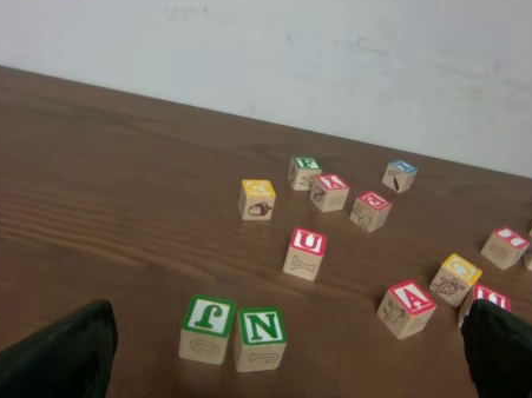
Prompt: Does the block at (207, 327) stretch wider than 2.9 in?
A. No
B. Yes
Response: A. No

Prompt: Set the gripper width for the cube at (258, 332): how wide is it?
A. 0.8 in
B. 1.3 in
Response: B. 1.3 in

Prompt: What's the straight distance from the cube at (258, 332) over to the block at (207, 327)?
A. 6.0 in
B. 1.3 in
C. 0.6 in
D. 2.8 in
Response: B. 1.3 in

